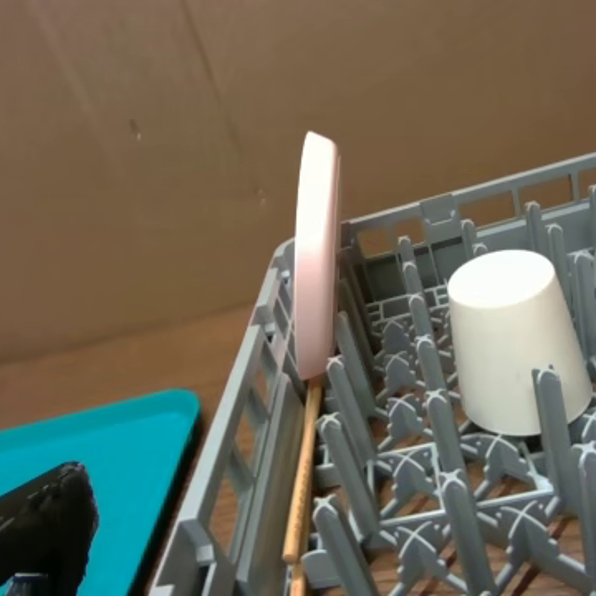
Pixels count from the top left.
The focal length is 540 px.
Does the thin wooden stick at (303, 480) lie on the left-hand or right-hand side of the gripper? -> left
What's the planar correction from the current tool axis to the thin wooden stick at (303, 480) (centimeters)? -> 2.7 left; 15.7 down
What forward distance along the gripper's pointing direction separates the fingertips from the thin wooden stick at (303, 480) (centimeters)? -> 16.8
